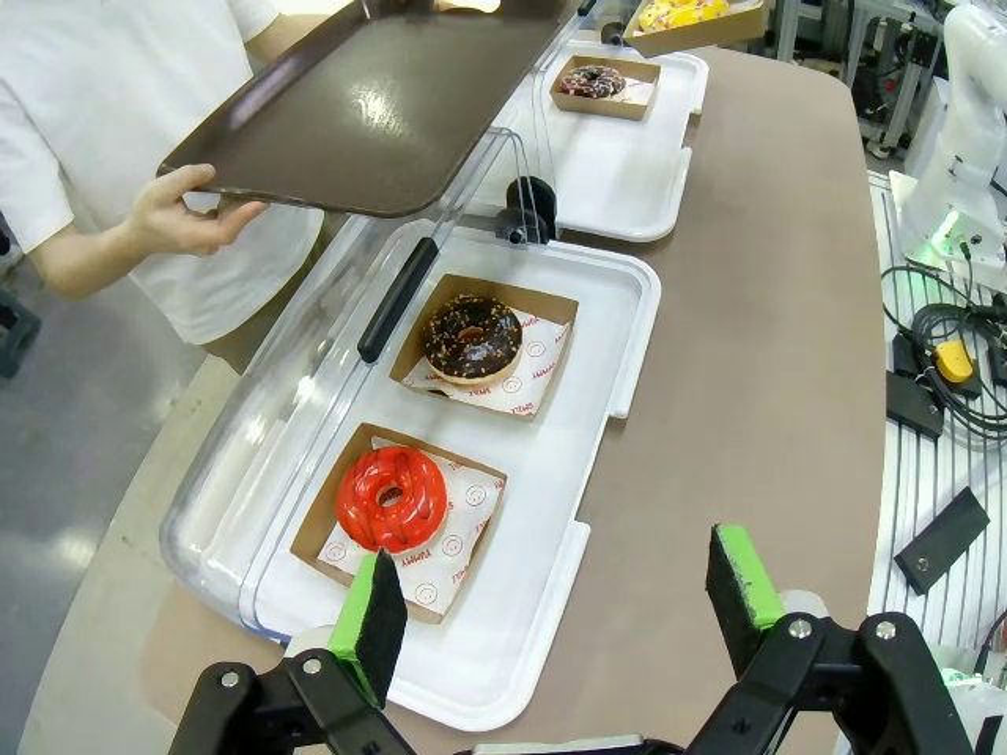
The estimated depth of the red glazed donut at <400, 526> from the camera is 43.0 centimetres.
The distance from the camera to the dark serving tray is 44.5 centimetres.
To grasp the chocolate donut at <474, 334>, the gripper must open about 9.2 centimetres.
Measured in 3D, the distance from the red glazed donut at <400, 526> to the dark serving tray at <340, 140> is 32.5 centimetres.
